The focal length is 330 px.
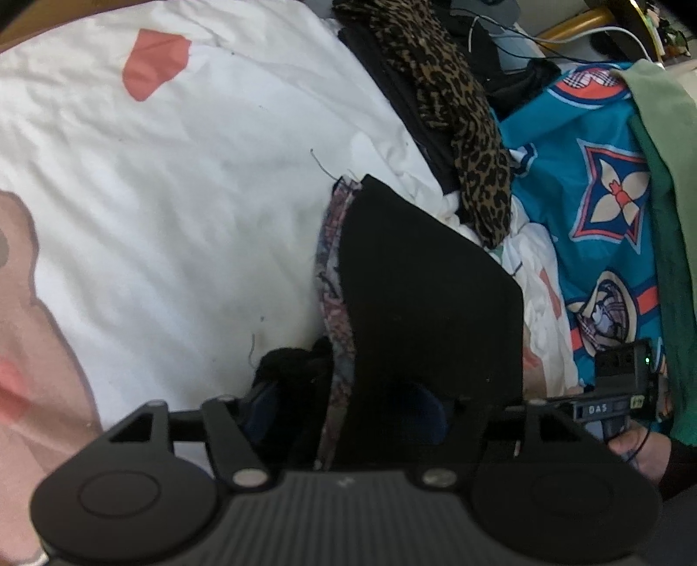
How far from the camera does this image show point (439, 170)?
300mm

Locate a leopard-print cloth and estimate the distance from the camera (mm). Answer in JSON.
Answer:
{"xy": [462, 113], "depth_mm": 261}

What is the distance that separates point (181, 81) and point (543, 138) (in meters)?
0.536

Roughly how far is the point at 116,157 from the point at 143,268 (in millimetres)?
67

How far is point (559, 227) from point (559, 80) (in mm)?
269

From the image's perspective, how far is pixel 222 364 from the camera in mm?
146

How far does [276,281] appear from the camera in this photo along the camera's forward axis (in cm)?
17.5

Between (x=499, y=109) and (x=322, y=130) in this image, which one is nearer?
(x=322, y=130)

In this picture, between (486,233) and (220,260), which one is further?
(486,233)

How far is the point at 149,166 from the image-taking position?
0.136 meters

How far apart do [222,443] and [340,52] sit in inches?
12.67

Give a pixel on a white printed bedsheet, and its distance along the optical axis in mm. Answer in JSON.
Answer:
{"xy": [174, 174], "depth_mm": 146}

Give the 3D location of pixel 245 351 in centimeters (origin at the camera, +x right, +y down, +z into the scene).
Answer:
(-5.0, 2.1, 15.5)

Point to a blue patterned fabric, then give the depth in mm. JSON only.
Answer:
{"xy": [588, 183], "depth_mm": 392}

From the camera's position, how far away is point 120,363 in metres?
0.115

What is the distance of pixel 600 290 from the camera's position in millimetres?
505

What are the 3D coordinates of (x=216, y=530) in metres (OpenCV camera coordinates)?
(-0.022, 0.038, 0.042)

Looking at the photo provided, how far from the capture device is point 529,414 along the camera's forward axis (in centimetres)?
8.0

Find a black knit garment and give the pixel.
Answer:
(418, 288)

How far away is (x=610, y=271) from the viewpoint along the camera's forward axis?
0.474 m

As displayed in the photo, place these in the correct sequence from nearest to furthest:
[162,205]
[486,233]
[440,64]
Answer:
1. [162,205]
2. [440,64]
3. [486,233]
